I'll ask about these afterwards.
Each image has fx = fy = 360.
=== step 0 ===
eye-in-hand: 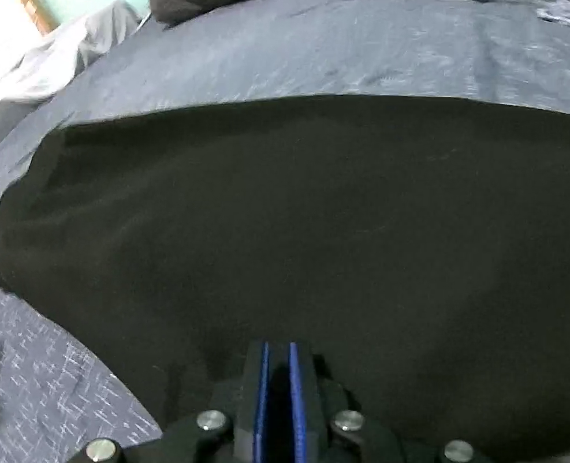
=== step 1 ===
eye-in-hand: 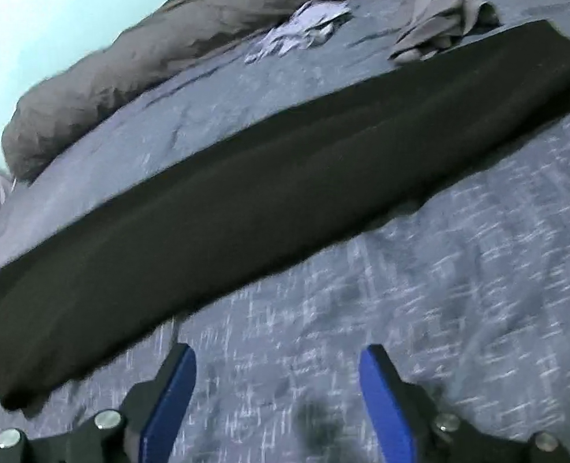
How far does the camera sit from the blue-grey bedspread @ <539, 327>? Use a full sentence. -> In camera coordinates, the blue-grey bedspread @ <539, 327> has a depth of 12.3 cm.
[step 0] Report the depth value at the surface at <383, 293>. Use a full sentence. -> The camera's distance to the surface at <383, 293> comes out to 14.3 cm.
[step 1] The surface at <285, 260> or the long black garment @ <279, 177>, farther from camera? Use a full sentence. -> Of the surface at <285, 260> and the long black garment @ <279, 177>, the camera is farther from the long black garment @ <279, 177>.
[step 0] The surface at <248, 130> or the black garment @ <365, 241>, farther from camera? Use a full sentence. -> Between the surface at <248, 130> and the black garment @ <365, 241>, the more distant from the lens is the surface at <248, 130>.
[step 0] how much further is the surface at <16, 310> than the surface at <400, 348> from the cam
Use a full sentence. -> Compared with the surface at <400, 348>, the surface at <16, 310> is farther from the lens by 10.7 cm.
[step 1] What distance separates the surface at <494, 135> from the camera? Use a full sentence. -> Along the camera's viewing axis, the surface at <494, 135> is 19.3 cm out.
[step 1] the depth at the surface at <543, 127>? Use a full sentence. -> The range from the camera to the surface at <543, 127> is 19.4 cm.
